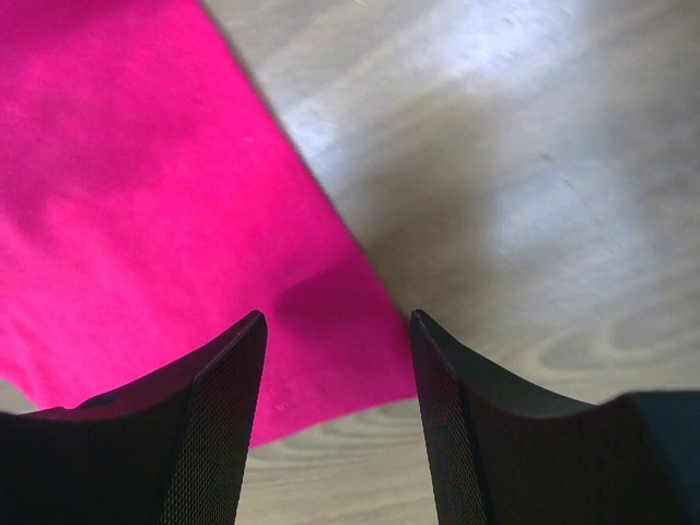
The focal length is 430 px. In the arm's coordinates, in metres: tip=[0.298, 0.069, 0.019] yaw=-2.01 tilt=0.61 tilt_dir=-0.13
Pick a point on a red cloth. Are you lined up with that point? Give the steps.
Red cloth: at (164, 213)
Where the gripper would land if it went straight down: (340, 312)
Gap right in the image ≈ -0.065 m
Gap up in the image ≈ 0.036 m
Image right, in the arm's axes = (cos(yaw), sin(yaw)) = (cos(-2.01), sin(-2.01)) = (-0.425, -0.905)
Image up, in the arm's axes = (-sin(yaw), cos(yaw)) = (0.905, -0.425)
Move = gap right × image right + gap up × image up = -0.065 × (-0.425, -0.905) + 0.036 × (0.905, -0.425) = (0.060, 0.044) m
Goal = tip + move = (0.298, 0.069) + (0.060, 0.044) = (0.358, 0.113) m
Distance to move = √(0.060² + 0.044²) = 0.074 m
Lined up (within 0.02 m)? 0.074 ≥ 0.02, so no
